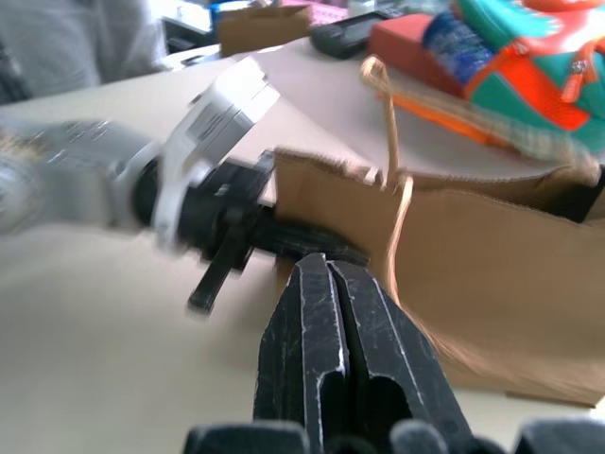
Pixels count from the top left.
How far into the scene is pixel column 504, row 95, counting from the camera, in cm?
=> 38.4 cm
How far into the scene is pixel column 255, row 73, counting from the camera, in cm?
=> 19.9 cm
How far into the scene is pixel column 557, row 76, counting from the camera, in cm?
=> 35.1 cm
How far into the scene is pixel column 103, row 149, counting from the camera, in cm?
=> 21.6 cm
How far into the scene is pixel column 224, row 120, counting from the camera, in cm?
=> 18.9 cm
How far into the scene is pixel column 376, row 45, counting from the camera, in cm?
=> 61.2 cm
